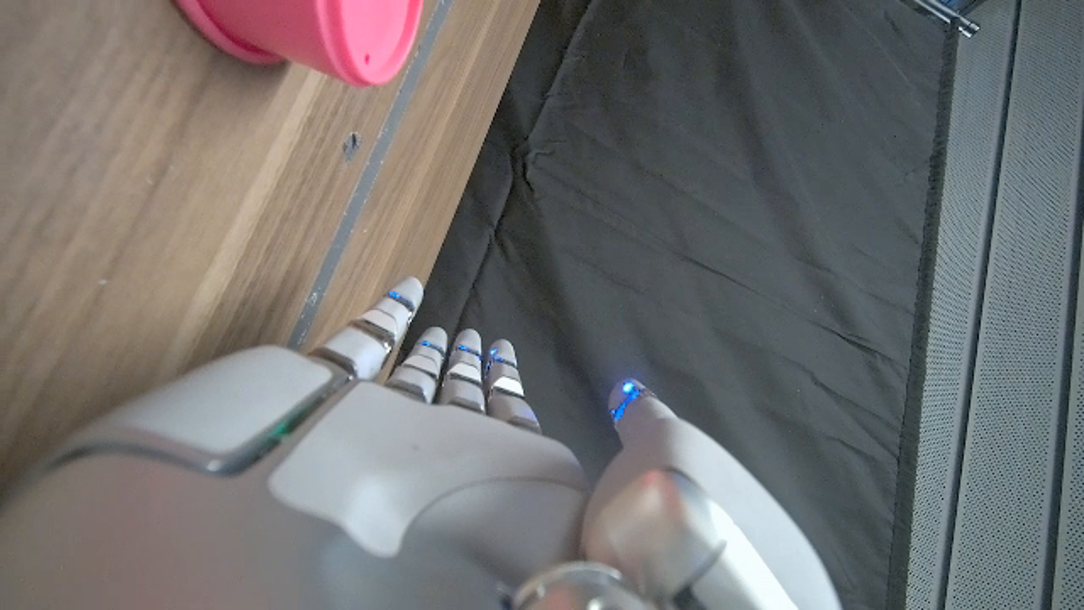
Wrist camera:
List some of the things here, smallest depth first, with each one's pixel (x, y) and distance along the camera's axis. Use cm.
pink cup: [359, 43], 11.0 cm
black fabric sheet: [715, 205], 63.8 cm

